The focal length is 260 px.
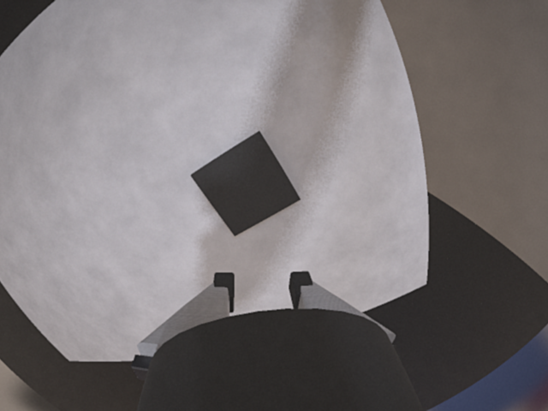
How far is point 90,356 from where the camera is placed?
47.9cm

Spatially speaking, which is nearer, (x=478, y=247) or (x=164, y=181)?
(x=164, y=181)

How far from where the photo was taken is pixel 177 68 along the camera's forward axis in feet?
0.882

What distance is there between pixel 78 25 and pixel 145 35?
0.386 feet

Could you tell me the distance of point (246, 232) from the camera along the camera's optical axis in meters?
0.364

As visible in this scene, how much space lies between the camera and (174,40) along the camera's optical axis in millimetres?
254

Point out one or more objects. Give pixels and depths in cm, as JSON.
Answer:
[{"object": "tile", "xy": [246, 184], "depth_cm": 32.7}]

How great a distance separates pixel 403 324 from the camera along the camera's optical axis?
4.863 ft

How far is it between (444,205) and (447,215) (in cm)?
7.3

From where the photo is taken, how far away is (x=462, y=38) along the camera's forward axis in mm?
346

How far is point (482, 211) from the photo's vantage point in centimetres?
50.0

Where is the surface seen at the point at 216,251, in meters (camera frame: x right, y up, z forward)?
(-0.086, -0.069, 0.372)

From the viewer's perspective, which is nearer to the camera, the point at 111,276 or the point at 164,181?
the point at 164,181

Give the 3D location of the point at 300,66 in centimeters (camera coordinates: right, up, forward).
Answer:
(3.7, 17.0, 28.4)

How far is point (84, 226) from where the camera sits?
1.102ft

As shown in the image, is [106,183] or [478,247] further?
[478,247]

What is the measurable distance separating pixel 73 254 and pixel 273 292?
0.367 m

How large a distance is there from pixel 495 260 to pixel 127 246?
7.165 feet
